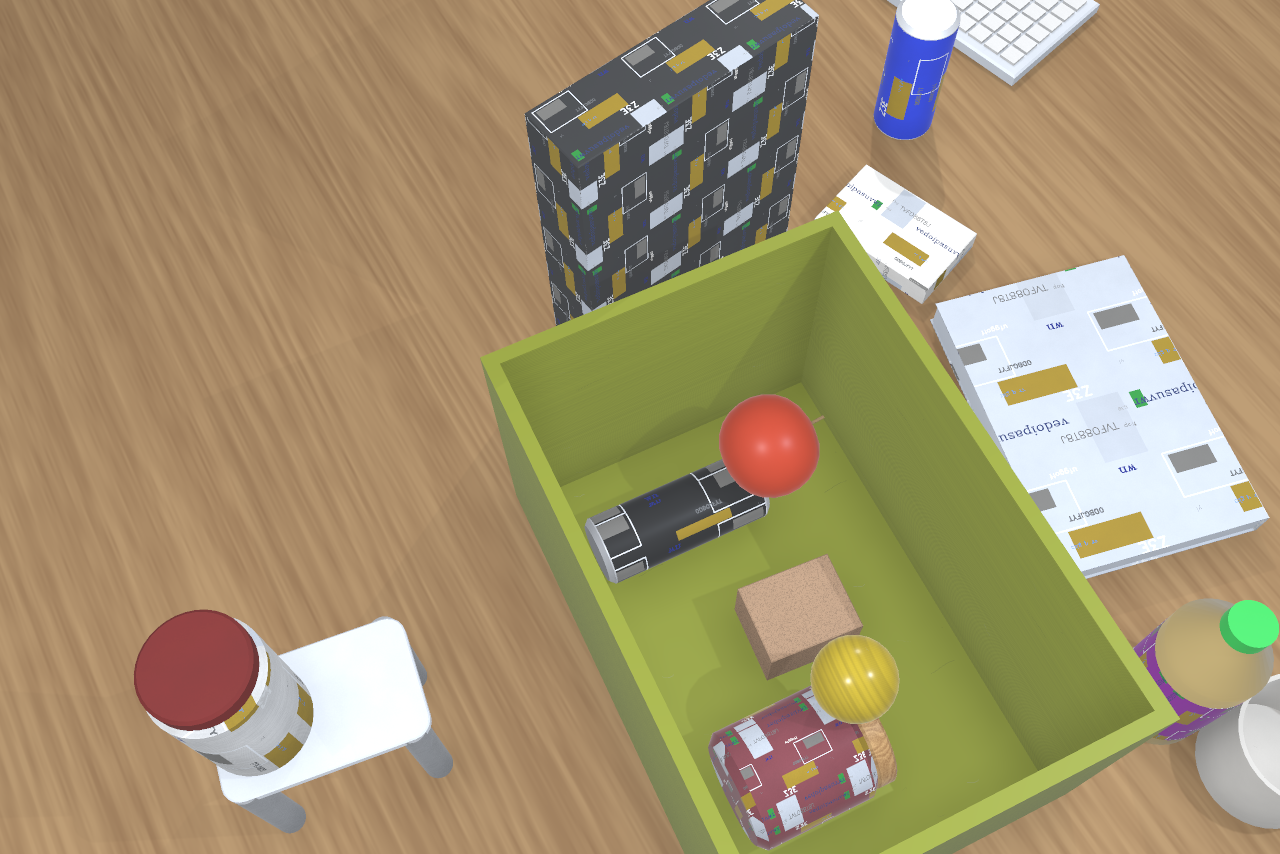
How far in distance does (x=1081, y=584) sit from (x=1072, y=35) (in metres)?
0.683

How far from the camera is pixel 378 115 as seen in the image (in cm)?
117.1

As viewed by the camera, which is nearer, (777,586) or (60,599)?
(777,586)

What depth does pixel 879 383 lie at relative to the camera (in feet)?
2.869

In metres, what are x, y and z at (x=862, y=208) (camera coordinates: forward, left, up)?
(1.088, -0.192, 0.189)

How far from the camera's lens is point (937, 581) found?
925 millimetres

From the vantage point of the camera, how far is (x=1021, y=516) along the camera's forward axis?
74.9 centimetres

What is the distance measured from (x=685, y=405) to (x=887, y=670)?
10.80 inches

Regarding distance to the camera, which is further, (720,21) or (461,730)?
(461,730)

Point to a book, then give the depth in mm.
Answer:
[1097,415], 990 mm

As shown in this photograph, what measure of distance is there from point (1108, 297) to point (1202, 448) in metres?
0.147

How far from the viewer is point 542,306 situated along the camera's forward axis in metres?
1.074

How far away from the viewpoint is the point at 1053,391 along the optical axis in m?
1.000

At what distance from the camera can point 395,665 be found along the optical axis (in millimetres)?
820

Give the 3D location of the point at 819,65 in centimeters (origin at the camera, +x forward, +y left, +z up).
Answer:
(118.9, -17.0, 34.2)

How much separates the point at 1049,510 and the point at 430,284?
1.779ft

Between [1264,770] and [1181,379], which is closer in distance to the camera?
[1264,770]

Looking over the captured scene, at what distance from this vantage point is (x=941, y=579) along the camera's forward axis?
91.6cm
